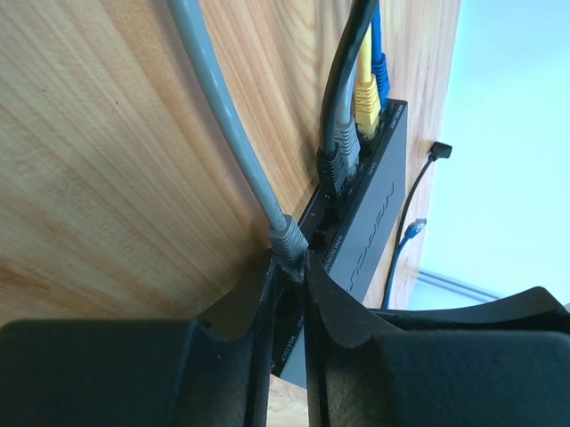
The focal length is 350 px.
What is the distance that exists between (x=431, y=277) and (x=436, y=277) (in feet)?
0.048

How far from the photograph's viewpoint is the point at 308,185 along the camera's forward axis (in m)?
0.171

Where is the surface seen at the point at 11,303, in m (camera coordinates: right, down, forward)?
(-0.054, 0.017, 0.066)

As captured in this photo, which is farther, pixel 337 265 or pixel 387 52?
pixel 387 52

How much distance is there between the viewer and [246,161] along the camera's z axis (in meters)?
0.106

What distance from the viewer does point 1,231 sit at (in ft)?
0.202

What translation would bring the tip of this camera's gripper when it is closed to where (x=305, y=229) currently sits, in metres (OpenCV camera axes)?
(0.008, -0.014, 0.019)

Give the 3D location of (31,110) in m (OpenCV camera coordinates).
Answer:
(-0.046, -0.019, 0.061)

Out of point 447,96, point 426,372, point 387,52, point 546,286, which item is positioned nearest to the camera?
point 426,372

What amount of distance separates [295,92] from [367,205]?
0.071m

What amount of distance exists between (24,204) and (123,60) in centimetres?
3.5

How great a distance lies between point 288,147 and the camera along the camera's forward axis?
14.3 centimetres

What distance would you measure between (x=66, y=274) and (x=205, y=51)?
0.059m

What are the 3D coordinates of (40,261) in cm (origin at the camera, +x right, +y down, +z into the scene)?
(-5.0, 0.9, 6.9)

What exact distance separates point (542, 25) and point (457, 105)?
0.142 m

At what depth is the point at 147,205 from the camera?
0.088 meters

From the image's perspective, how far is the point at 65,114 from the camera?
0.065 m

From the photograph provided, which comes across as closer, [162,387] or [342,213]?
[162,387]

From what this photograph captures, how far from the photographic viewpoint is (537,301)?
195mm

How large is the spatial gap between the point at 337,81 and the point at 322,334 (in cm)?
7.9

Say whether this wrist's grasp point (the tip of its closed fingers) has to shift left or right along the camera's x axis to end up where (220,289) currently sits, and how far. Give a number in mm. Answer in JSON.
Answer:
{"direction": "left", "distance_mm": 25}

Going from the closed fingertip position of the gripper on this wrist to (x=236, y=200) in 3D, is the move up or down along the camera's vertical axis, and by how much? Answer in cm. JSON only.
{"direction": "up", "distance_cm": 2.6}

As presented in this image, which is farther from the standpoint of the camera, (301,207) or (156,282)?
(301,207)

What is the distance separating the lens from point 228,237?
124 mm

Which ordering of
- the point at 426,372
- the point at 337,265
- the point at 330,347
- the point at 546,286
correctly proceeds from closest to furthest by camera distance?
the point at 426,372 → the point at 330,347 → the point at 337,265 → the point at 546,286

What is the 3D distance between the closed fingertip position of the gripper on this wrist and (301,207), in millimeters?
33

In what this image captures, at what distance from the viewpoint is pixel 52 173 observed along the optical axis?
0.217ft
